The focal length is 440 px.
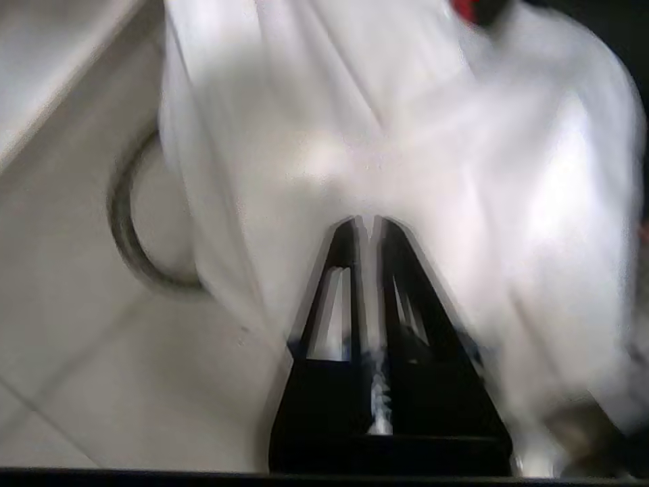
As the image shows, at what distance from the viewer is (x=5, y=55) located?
0.446m

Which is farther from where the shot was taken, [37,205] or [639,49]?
[37,205]

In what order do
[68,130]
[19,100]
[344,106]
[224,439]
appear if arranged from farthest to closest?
[224,439]
[68,130]
[19,100]
[344,106]

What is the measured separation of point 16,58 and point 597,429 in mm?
702

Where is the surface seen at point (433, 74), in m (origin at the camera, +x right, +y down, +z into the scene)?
(0.044, -0.070, 0.181)

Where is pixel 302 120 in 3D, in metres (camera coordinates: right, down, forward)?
(-0.009, -0.049, 0.175)

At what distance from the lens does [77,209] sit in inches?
25.74

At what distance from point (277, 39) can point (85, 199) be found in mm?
579

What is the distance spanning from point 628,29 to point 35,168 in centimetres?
71.2

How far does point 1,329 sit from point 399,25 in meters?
0.809

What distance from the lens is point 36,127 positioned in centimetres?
57.4

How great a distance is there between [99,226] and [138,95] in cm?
20.4

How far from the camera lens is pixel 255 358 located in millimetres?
705

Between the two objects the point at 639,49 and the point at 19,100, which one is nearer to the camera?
the point at 639,49

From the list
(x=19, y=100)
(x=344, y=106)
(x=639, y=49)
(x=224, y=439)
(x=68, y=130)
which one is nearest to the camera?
(x=344, y=106)

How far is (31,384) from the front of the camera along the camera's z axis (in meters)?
0.741

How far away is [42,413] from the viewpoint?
2.479ft

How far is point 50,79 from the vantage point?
1.726 ft

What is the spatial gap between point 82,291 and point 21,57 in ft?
1.176

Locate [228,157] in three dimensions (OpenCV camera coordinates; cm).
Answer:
(-4.0, -3.5, 18.0)

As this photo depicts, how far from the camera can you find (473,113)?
0.591 feet

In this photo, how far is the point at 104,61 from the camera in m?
0.567

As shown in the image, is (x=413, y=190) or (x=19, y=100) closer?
(x=413, y=190)
